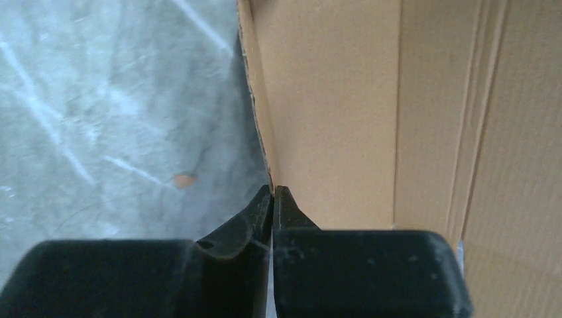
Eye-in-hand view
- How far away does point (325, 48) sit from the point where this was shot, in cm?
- 15.9 centimeters.
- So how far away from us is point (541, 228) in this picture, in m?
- 0.177 meters.
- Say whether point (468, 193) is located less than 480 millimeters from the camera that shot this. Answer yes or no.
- Yes.
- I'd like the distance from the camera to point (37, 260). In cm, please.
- 3.2 centimeters.
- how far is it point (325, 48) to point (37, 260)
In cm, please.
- 15.5 centimeters.
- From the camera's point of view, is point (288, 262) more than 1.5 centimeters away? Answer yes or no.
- Yes.
